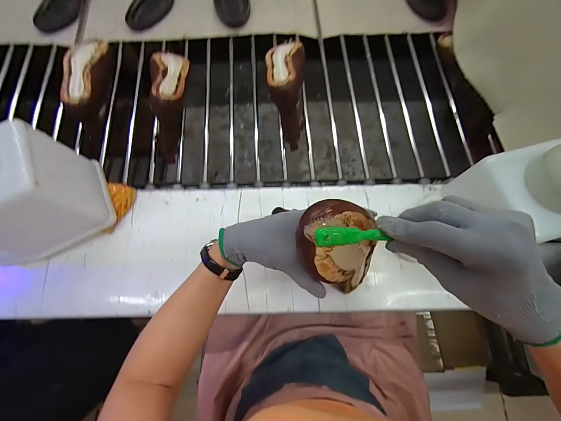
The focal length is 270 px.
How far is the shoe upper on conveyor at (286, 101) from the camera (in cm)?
59.6
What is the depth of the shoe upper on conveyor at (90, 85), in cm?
64.4
